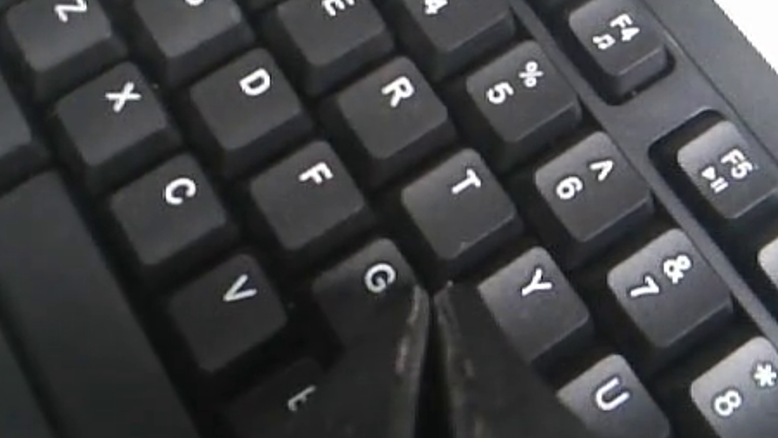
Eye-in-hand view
Input: I'm trying to aim at the keyboard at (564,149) — tell me the sideways and up/down shift. (Unit: mm)
Output: Right: 22 mm / up: 27 mm.
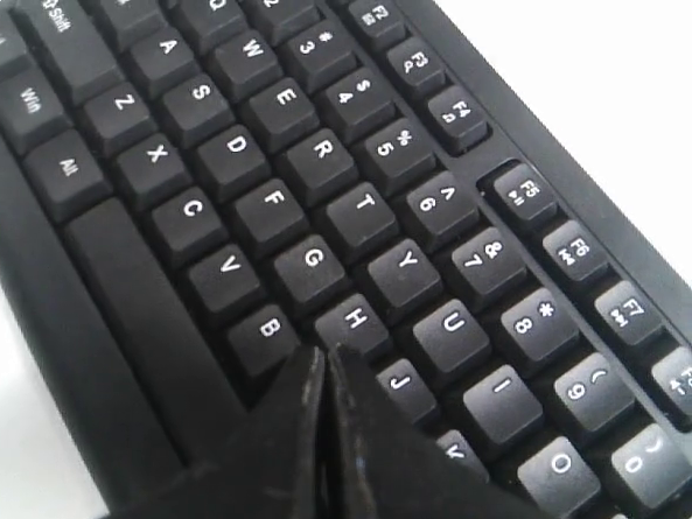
Input: I'm trying to aim at the keyboard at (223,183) — tell me the sideways and up/down shift. (Unit: mm)
Output: Left: 26 mm / up: 39 mm.
